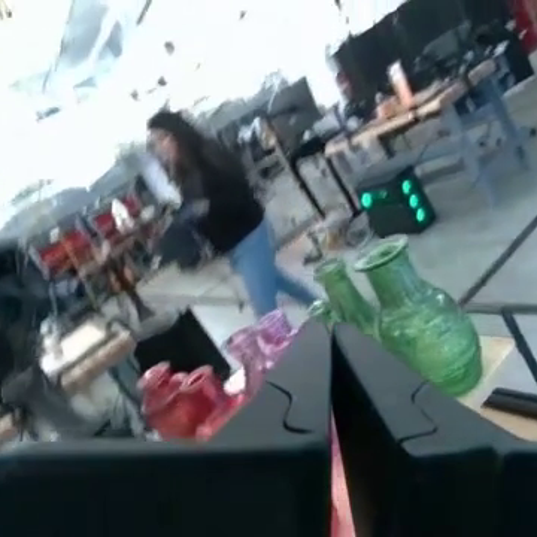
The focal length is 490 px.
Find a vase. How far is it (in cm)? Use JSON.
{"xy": [424, 327], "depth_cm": 37.7}
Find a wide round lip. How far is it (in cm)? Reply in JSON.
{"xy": [378, 254], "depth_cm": 39.2}
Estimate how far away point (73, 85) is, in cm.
451.2
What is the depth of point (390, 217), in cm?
374.1
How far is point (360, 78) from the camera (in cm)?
397.3
